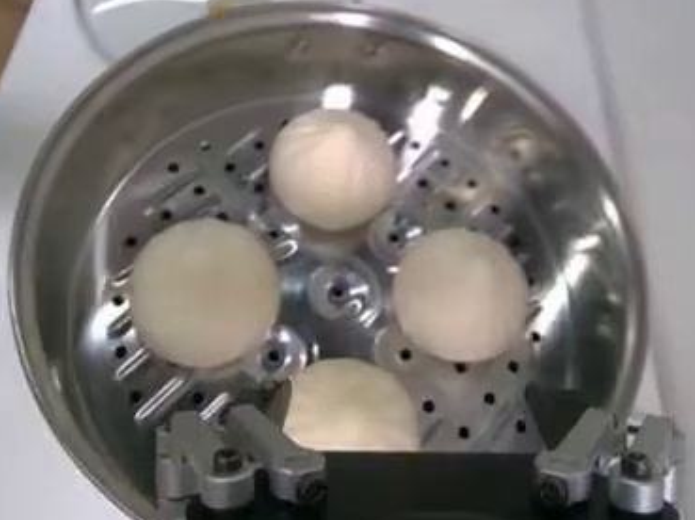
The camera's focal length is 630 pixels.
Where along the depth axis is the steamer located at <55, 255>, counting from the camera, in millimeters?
292 mm
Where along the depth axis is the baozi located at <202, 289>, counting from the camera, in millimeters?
294 mm
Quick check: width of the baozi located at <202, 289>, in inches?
2.9 in
